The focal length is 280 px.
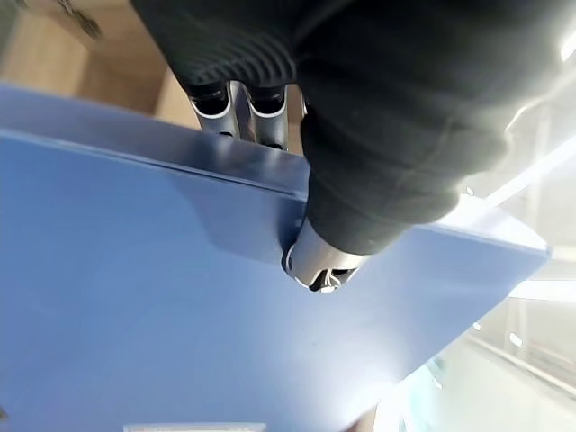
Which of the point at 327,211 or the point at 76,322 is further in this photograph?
the point at 76,322

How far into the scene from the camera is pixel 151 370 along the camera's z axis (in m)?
0.154

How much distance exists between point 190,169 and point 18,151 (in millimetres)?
47

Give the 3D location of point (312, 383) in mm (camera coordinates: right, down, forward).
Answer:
(12, 100, 184)

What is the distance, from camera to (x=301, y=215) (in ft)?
0.337

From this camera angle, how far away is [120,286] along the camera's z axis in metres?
0.115

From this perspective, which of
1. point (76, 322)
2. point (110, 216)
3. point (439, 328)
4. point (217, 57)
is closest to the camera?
point (217, 57)

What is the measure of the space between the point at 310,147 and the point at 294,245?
4.4 centimetres

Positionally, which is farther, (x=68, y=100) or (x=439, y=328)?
(x=439, y=328)

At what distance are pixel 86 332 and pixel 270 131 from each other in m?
0.129

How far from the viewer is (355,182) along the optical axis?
0.207 ft

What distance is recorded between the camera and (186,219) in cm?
9.9

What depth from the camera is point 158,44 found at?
79 mm

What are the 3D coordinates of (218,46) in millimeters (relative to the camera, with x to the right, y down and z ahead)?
(-19, -46, 70)

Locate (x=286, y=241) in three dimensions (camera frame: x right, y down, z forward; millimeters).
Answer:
(-3, 4, 110)

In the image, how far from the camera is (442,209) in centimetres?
6.7

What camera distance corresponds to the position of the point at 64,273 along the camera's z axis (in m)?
0.108

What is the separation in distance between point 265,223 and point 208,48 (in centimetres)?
5.5

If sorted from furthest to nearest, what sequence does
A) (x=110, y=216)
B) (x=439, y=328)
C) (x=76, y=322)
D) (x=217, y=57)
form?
(x=439, y=328) > (x=76, y=322) > (x=110, y=216) > (x=217, y=57)

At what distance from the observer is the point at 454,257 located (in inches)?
4.81

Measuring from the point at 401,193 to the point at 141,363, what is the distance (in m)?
0.157

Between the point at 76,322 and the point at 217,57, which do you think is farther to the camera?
the point at 76,322

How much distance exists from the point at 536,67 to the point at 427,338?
0.154 m
